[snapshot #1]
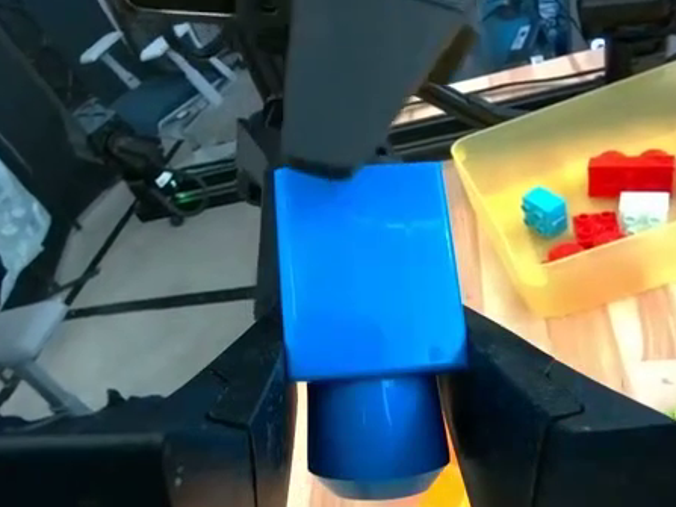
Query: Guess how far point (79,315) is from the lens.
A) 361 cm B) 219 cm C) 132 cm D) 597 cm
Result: B
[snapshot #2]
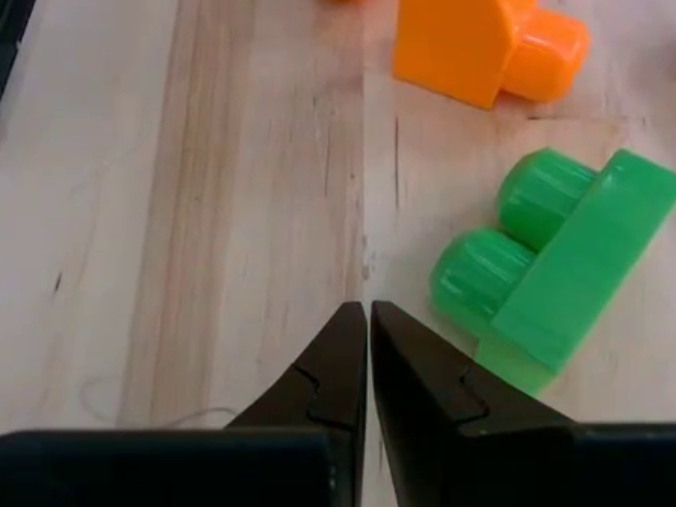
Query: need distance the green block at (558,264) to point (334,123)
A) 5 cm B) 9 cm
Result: B
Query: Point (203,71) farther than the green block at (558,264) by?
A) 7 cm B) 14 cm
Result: A
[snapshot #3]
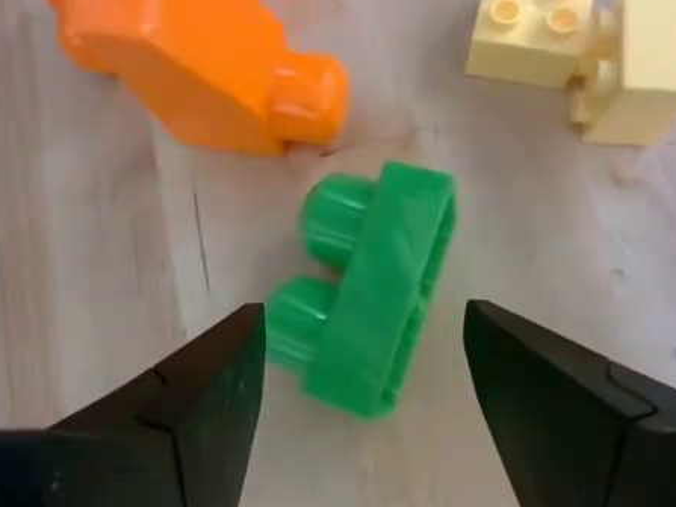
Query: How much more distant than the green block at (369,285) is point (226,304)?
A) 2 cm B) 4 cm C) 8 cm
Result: B
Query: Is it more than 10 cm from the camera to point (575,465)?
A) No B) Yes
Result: A
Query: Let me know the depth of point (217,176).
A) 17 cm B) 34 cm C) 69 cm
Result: A
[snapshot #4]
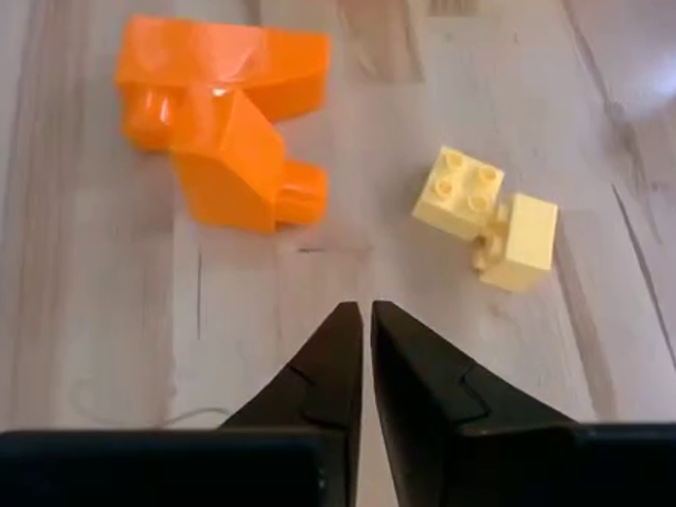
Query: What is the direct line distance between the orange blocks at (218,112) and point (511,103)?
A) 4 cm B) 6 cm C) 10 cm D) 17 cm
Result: D
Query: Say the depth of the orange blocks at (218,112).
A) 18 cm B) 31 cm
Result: A
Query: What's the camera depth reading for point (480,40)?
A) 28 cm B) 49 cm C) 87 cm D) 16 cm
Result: A
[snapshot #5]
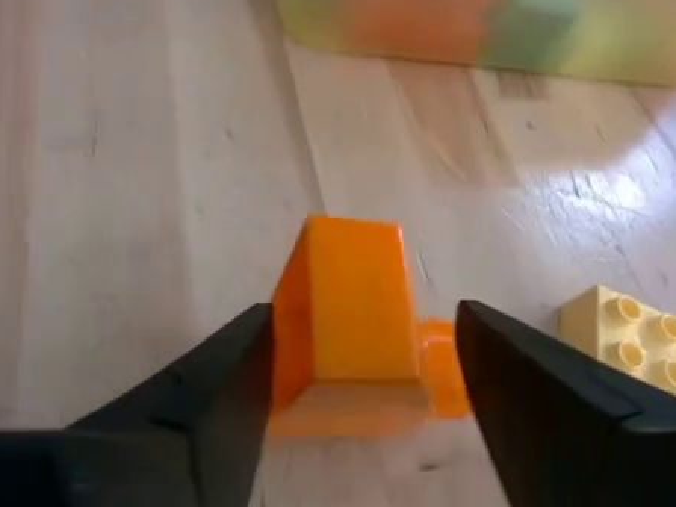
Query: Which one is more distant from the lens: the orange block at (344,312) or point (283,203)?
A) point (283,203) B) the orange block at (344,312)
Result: A
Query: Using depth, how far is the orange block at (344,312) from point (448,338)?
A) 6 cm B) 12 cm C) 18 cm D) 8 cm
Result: A
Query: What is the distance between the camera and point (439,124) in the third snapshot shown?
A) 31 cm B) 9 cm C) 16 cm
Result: C
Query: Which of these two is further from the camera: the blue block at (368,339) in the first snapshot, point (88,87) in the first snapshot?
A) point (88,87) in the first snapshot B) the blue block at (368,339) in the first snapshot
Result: A
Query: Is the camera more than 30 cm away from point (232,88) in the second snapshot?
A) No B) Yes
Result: A
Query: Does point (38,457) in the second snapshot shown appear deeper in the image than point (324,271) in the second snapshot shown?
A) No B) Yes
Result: A
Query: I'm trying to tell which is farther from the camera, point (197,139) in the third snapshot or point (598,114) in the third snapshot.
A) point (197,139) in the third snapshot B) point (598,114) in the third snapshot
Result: A
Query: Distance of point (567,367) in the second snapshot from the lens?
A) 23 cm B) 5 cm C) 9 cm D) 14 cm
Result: D
